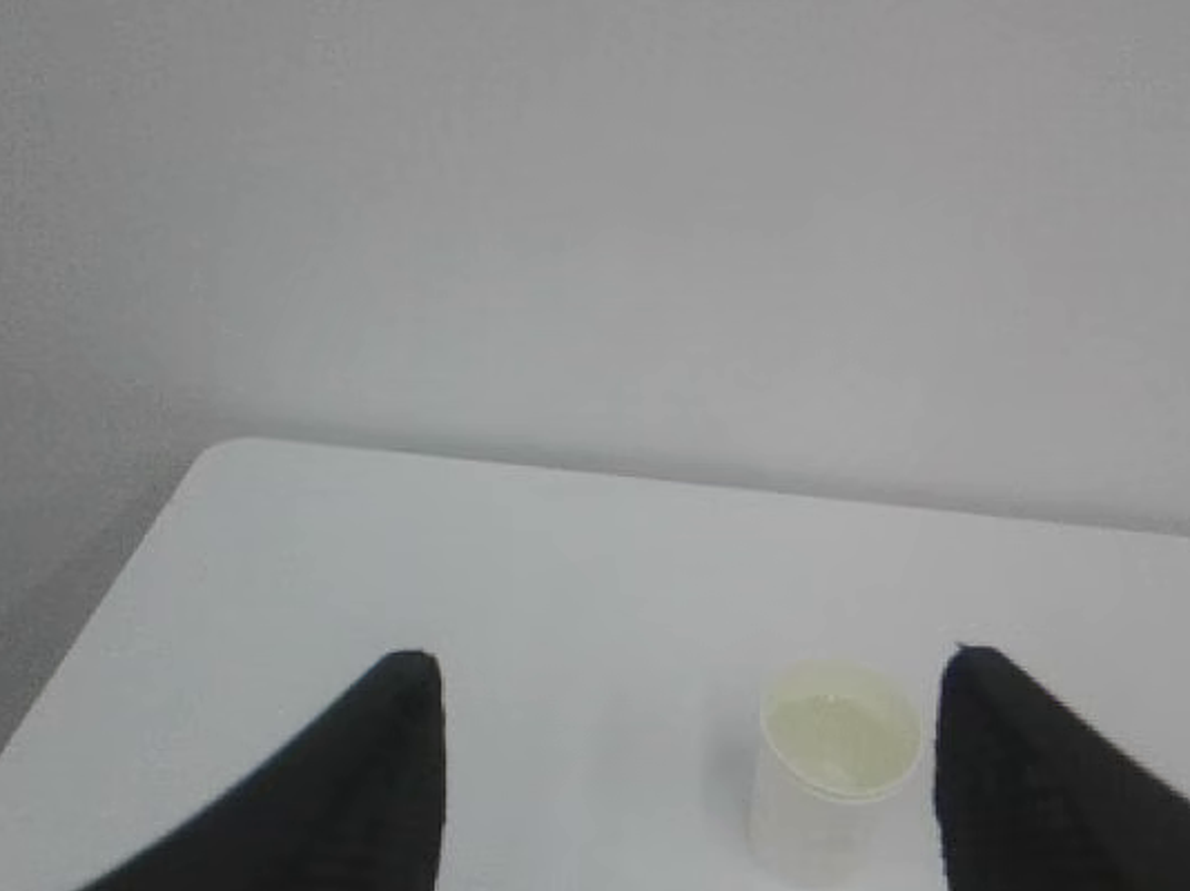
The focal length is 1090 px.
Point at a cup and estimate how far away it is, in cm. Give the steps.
Location: (841, 731)
Opposite edges: (825, 885), (847, 663)
Size in pixels = √((847 - 825)² + (885 - 663)²) = 223 px
Real size ≈ 9.9 cm
Depth = focal length × real size / size in pixels = 1090 × 9.9 / 223 = 48.4 cm
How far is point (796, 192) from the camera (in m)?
0.607
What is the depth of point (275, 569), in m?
0.627
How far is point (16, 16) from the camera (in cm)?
56.7
